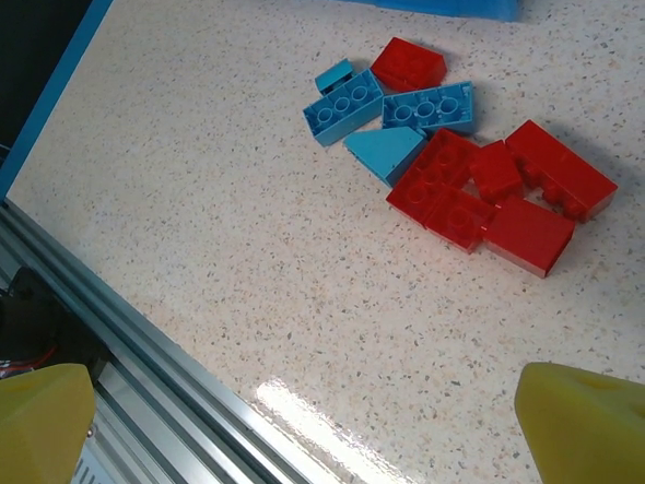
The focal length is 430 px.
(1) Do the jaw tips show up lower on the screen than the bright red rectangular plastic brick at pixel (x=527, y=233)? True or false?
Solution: True.
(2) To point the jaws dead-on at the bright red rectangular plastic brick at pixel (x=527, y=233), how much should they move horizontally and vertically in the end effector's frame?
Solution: 131mm to the right, then 40mm down.
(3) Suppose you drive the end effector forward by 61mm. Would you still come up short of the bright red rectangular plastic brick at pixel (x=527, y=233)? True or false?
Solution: True.
